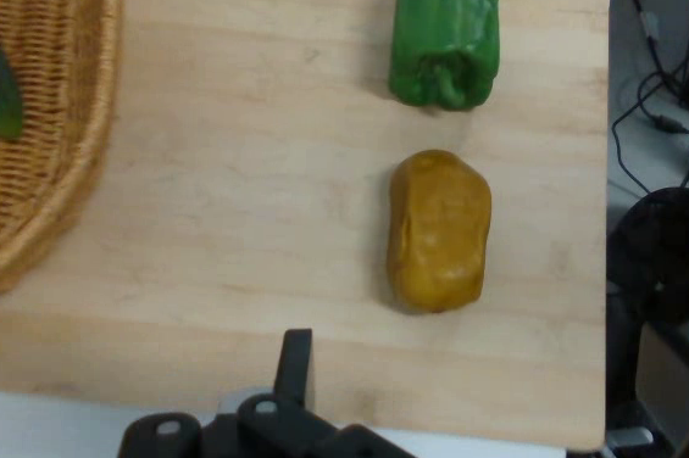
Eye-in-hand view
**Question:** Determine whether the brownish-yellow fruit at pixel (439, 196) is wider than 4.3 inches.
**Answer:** no

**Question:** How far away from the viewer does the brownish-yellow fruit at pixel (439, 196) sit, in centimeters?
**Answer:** 38.3

